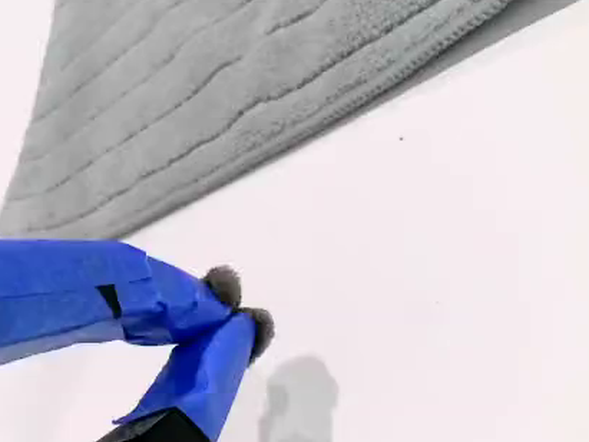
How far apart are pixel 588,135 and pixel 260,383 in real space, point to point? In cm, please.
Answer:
The segment joining pixel 588,135 and pixel 260,383 has a length of 9.2cm.
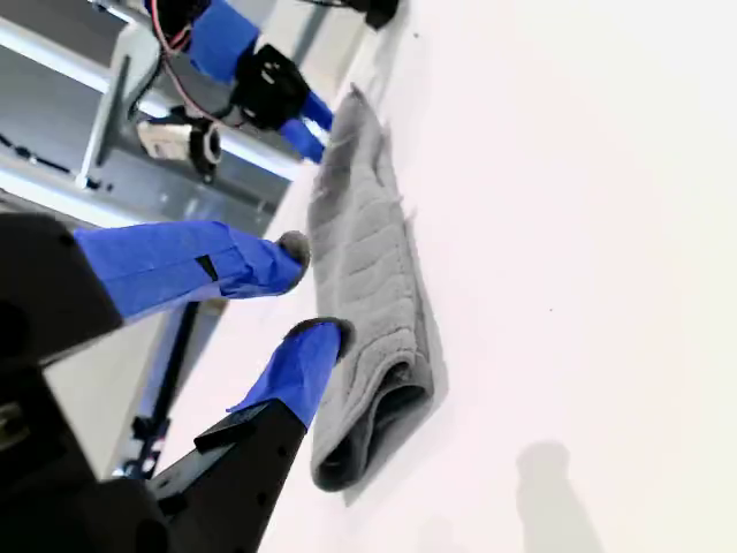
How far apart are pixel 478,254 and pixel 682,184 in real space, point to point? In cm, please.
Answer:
The segment joining pixel 478,254 and pixel 682,184 has a length of 10.0cm.
